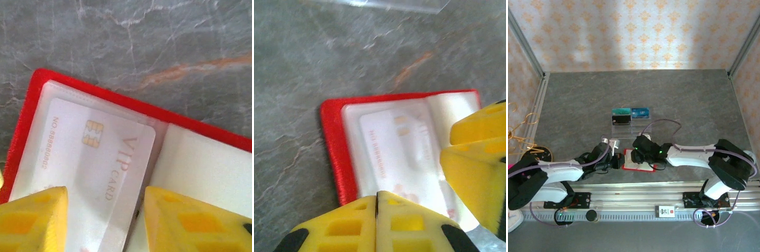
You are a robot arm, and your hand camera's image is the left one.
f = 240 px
<question>Are the gripper fingertips closer than 37 mm to the red card holder located at (23, 128)? (yes/no)</question>
<answer>no</answer>
<question>State the distance between the gripper fingertips and the pale silvery credit card located at (91, 159). Answer in mm. Just the number.</question>
<answer>21</answer>
